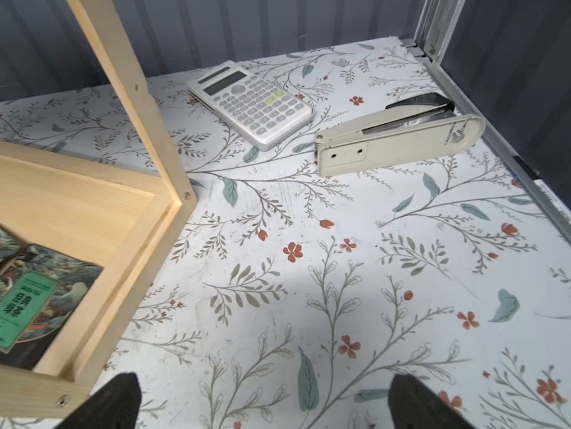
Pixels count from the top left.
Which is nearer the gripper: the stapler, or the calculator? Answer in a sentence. Closest is the stapler.
